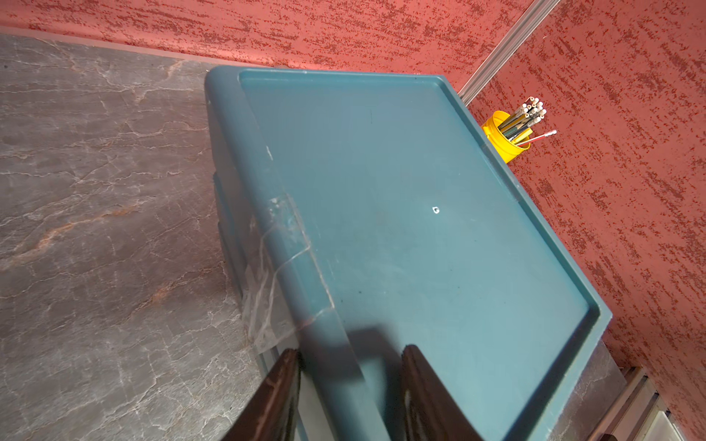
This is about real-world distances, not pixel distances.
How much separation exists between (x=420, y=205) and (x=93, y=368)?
0.30m

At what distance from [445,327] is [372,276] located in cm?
4.0

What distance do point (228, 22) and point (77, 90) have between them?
0.754 ft

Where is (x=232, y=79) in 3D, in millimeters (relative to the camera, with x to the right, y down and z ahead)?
(-57, -63, 119)

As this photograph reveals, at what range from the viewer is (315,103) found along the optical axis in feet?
0.46

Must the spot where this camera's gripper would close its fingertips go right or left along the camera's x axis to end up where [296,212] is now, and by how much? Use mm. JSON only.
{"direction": "left", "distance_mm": 22}

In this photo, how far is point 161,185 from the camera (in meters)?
0.30

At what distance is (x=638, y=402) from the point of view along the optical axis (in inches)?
18.17

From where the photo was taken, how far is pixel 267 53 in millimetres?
471

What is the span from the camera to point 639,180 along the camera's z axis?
1.583 feet

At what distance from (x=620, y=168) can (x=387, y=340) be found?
0.69 metres

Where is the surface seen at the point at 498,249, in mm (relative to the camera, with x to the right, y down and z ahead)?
(90, 18, 150)

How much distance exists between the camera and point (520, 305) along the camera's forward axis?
138mm

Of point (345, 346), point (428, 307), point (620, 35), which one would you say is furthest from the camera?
point (620, 35)

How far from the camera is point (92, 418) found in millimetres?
204

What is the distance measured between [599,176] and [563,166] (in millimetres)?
70

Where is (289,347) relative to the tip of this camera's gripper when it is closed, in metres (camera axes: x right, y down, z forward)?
(-0.024, -0.004, 0.001)

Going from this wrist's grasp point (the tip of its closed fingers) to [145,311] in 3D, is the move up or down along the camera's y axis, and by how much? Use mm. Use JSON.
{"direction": "down", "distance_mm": 36}

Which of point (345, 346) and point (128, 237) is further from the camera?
point (128, 237)

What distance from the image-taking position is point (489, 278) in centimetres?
13.7

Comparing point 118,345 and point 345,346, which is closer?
point 345,346

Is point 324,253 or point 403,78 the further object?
point 403,78

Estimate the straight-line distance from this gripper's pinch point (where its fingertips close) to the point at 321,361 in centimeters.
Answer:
1.8

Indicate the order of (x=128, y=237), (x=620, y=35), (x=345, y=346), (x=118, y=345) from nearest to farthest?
(x=345, y=346)
(x=118, y=345)
(x=128, y=237)
(x=620, y=35)

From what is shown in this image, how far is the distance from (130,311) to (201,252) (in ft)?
0.26

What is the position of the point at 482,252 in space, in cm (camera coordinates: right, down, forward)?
(7.7, 1.8, 14.4)

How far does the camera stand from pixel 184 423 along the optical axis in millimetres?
223
